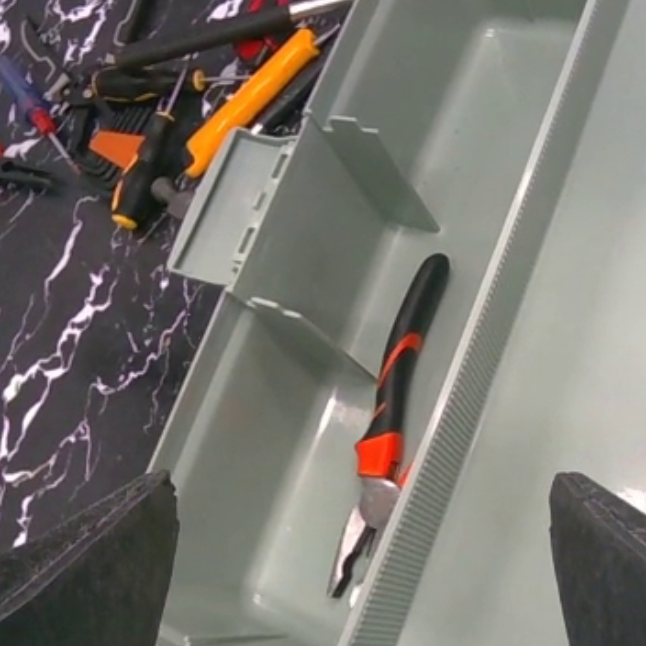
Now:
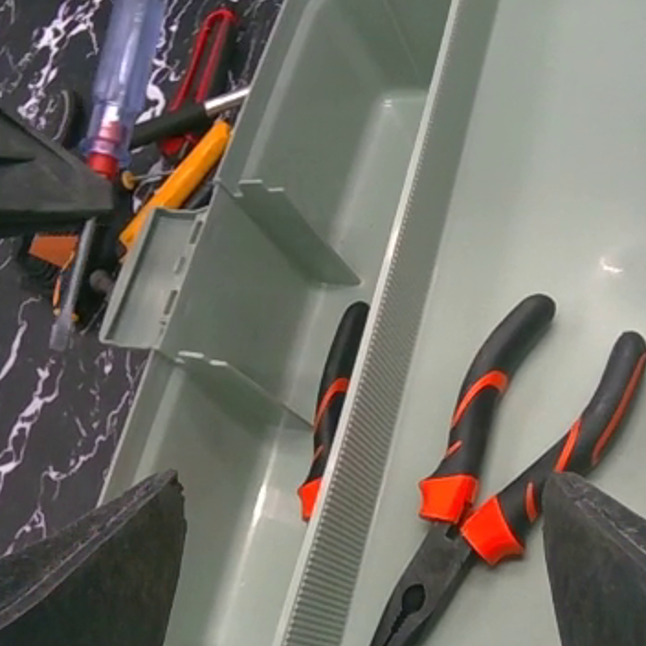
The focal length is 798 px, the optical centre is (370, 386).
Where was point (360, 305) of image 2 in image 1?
[440, 258]
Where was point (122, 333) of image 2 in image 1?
[190, 263]
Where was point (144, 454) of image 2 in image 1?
[207, 394]
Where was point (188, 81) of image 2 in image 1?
out of view
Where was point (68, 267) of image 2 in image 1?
[130, 169]
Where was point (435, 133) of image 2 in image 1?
[564, 102]
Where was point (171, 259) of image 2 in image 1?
[250, 191]
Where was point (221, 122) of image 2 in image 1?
[304, 28]
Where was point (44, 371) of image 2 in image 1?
[98, 278]
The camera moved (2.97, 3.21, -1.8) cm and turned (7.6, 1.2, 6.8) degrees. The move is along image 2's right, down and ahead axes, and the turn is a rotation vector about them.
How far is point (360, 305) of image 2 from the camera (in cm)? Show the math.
Match in image 1: (440, 258)
Lens distortion: small
Corrected for the turn = (440, 258) rotated by (-7.6, -1.2, -6.8) degrees = (413, 359)
Disparity in y = 359 - 305 = 54 px
Pixels from centre = 359 - 386 = -27 px
Depth = (focal length · move down - pixels from centre · move ahead) / disparity = (798 · 3.21 - (-27) · (-1.8)) / 54 = (2561.58 - 48.6) / 54 = 2512.98 / 54 = 46.5 cm
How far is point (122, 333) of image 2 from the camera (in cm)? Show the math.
Match in image 1: (190, 263)
Lens distortion: small
Corrected for the turn = (190, 263) rotated by (-7.6, -1.2, -6.8) degrees = (167, 392)
Disparity in y = 392 - 333 = 59 px
Pixels from centre = 392 - 386 = 6 px
Depth = (focal length · move down - pixels from centre · move ahead) / disparity = (798 · 3.21 - 6 · (-1.8)) / 59 = (2561.58 - (-10.8)) / 59 = 2572.38 / 59 = 43.6 cm
